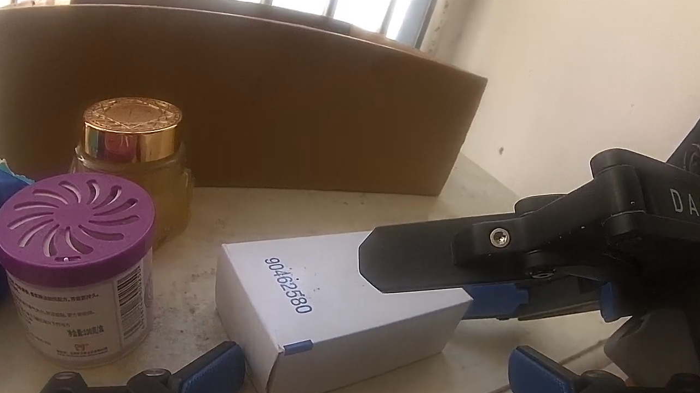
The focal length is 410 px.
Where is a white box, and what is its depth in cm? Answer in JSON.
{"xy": [325, 334], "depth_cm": 13.8}
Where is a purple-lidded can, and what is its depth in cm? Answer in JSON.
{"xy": [73, 238], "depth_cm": 11.1}
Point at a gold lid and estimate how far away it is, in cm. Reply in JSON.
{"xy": [130, 129], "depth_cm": 15.6}
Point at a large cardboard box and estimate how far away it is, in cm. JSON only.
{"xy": [286, 99], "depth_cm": 25.0}
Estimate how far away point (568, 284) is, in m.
0.175
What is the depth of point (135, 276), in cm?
12.8
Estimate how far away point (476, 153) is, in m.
0.837
